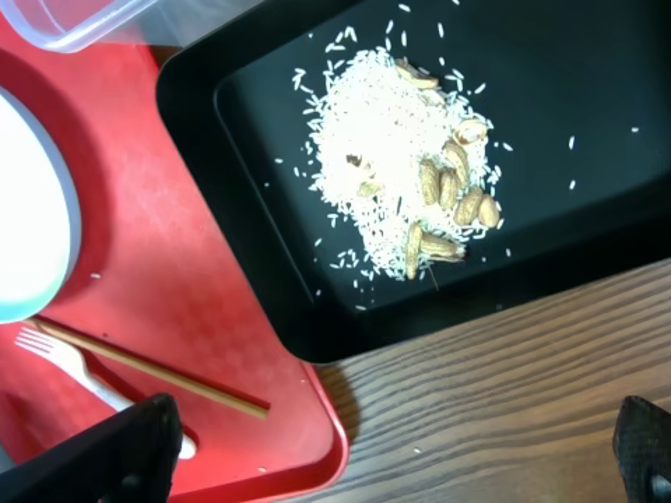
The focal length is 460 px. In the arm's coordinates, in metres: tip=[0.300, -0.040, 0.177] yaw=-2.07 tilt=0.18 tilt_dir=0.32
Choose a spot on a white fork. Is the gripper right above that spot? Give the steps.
White fork: at (58, 351)
Spot straight below the gripper: (440, 219)
Offset right in the image ≈ -0.291 m
Offset up in the image ≈ -0.118 m
Image right, in the arm's axes = (cos(yaw), sin(yaw)) = (cos(-2.07), sin(-2.07)) = (-0.479, -0.878)
Image up, in the arm's axes = (-sin(yaw), cos(yaw)) = (0.878, -0.479)
Move = offset right × image right + offset up × image up = -0.291 × (-0.479, -0.878) + (-0.118) × (0.878, -0.479) = (0.036, 0.312) m
Target = tip + move = (0.300, -0.040) + (0.036, 0.312) = (0.336, 0.272) m
Distance to move = √(0.036² + 0.312²) = 0.314 m
Lined up (within 0.02 m)? 0.314 ≥ 0.02, so no
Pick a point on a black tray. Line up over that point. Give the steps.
Black tray: at (599, 67)
Spot straight below the gripper: (440, 219)
Offset right in the image ≈ 0.079 m
Offset up in the image ≈ 0.083 m
Image right, in the arm's axes = (cos(yaw), sin(yaw)) = (cos(-2.07), sin(-2.07)) = (-0.479, -0.878)
Image up, in the arm's axes = (-sin(yaw), cos(yaw)) = (0.878, -0.479)
Move = offset right × image right + offset up × image up = 0.079 × (-0.479, -0.878) + 0.083 × (0.878, -0.479) = (0.035, -0.109) m
Target = tip + move = (0.300, -0.040) + (0.035, -0.109) = (0.335, -0.149) m
Distance to move = √(0.035² + (-0.109)²) = 0.114 m
Lined up to begin with (within 0.02 m)? 0.114 ≥ 0.02, so no
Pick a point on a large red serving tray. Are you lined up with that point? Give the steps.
Large red serving tray: at (169, 306)
Spot straight below the gripper: (440, 219)
Offset right in the image ≈ -0.191 m
Offset up in the image ≈ -0.074 m
Image right, in the arm's axes = (cos(yaw), sin(yaw)) = (cos(-2.07), sin(-2.07)) = (-0.479, -0.878)
Image up, in the arm's axes = (-sin(yaw), cos(yaw)) = (0.878, -0.479)
Move = offset right × image right + offset up × image up = -0.191 × (-0.479, -0.878) + (-0.074) × (0.878, -0.479) = (0.027, 0.203) m
Target = tip + move = (0.300, -0.040) + (0.027, 0.203) = (0.327, 0.163) m
Distance to move = √(0.027² + 0.203²) = 0.205 m
Lined up (within 0.02 m)? 0.205 ≥ 0.02, so no
